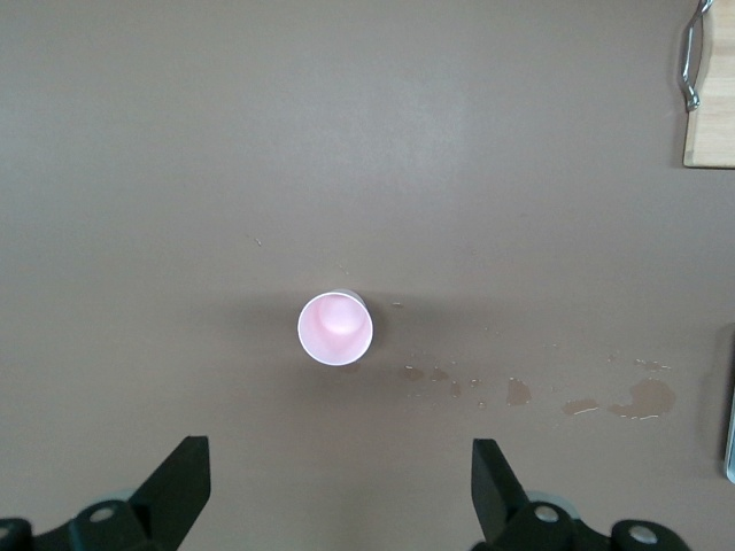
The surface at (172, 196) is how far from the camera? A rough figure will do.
about 51 centimeters

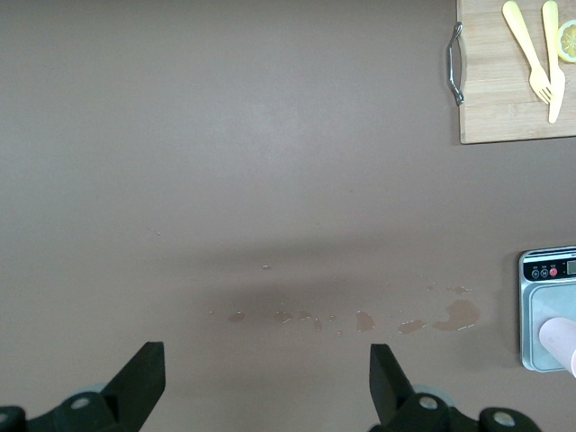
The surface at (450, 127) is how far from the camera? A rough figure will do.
about 54 centimeters

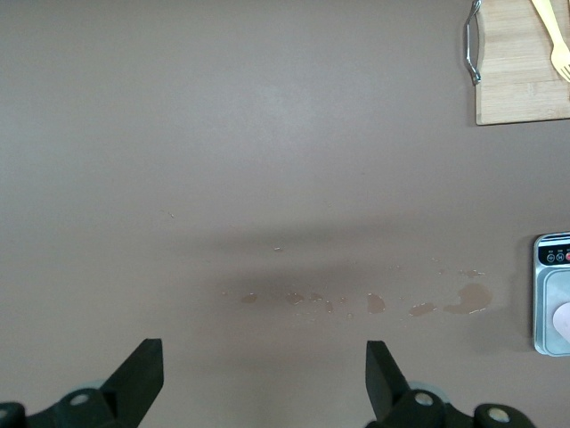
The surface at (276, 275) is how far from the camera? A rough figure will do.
about 56 centimeters

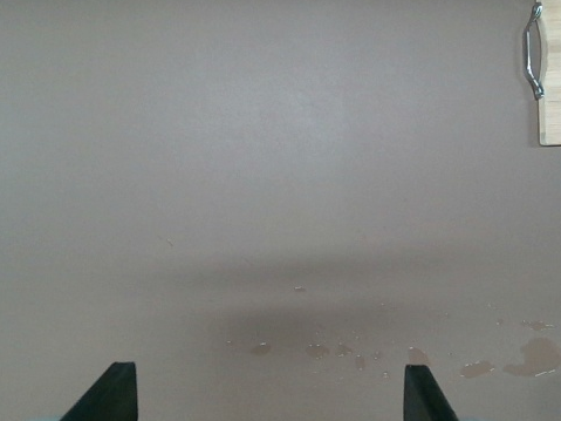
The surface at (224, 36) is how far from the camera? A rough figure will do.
about 57 centimeters

